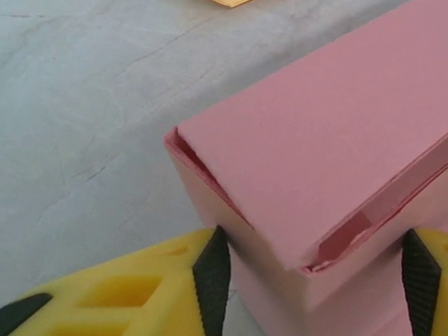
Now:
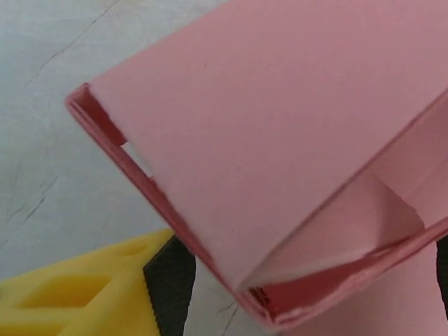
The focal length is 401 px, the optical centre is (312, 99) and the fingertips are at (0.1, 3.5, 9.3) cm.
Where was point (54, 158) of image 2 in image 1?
[120, 138]
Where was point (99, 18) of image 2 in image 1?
[180, 36]
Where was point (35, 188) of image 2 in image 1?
[100, 157]
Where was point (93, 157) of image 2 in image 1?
[150, 146]
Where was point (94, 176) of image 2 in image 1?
[147, 159]
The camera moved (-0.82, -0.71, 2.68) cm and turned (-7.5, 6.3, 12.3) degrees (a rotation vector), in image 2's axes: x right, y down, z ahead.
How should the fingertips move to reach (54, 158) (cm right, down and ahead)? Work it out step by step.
Match in image 1: (120, 138)
Lens distortion: small
Without the rotation = (120, 138) rotated by (7.5, -6.3, -12.3) degrees = (73, 133)
Disparity in y = 133 - 158 = -25 px
Pixels from centre = 133 - 99 = 34 px
Depth = (focal length * move down - pixels from centre * move ahead) / disparity = (401 * (-0.71) - 34 * 2.68) / (-25) = (-284.71 - 91.12) / (-25) = -375.83 / (-25) = 15.0 cm
Right of the camera = (x - centre x) * depth / focal length = (54 - 312) * 15.0 / 401 = -9.7 cm
Down from the camera = (y - centre y) * depth / focal length = (158 - 99) * 15.0 / 401 = 2.2 cm
Offset = (right, down, depth) - fingertips = (-9.7, 2.2, 15.0) - (0.1, 3.5, 9.3) = (-9.8, -1.3, 5.7) cm
Between the fingers? no
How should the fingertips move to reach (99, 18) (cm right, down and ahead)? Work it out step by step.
Match in image 1: (180, 36)
Lens distortion: small
Without the rotation = (180, 36) rotated by (7.5, -6.3, -12.3) degrees = (108, 14)
Disparity in x = 108 - 99 = 9 px, too small to triangulate
Depth by eye ≈ 18.3 cm
Right of the camera ≈ -9.9 cm
Down from the camera ≈ -3.7 cm
Offset = (right, down, depth) - fingertips = (-9.9, -3.7, 18.3) - (0.1, 3.5, 9.3) = (-10.0, -7.2, 9.0) cm
Between the fingers? no
